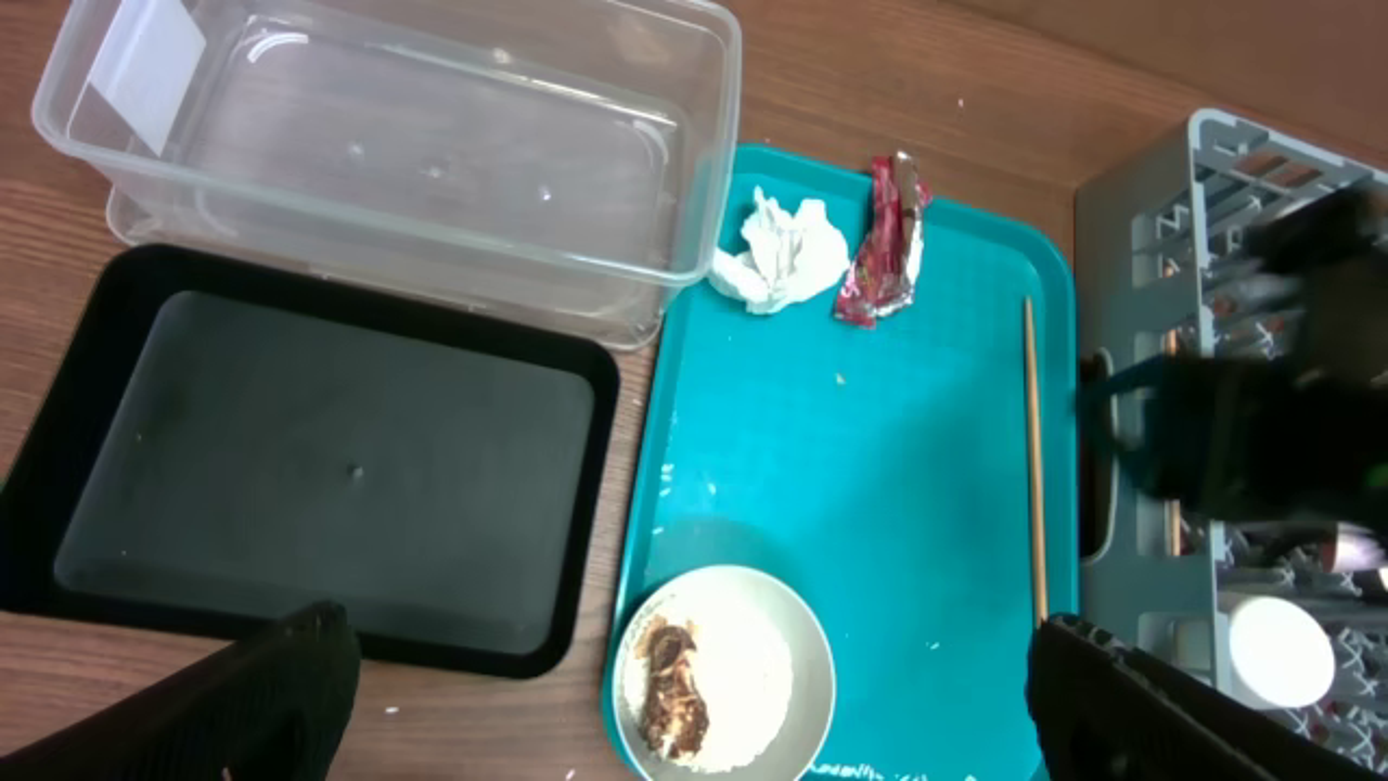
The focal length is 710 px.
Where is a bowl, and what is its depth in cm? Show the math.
Pixel: (721, 589)
Edges: (614, 673), (833, 673)
Span in the image = 833 − 614 = 219 px
Actual span ≈ 12.3 cm
Distance = focal length × actual span ÷ span in the image = 710 × 12.3 ÷ 219 = 39.9 cm
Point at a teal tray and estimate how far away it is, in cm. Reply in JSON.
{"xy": [831, 474], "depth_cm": 46.0}
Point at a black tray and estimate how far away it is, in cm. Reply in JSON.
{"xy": [311, 441], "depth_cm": 39.0}
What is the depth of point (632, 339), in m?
0.446
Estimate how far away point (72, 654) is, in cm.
34.0
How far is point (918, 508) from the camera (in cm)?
46.9
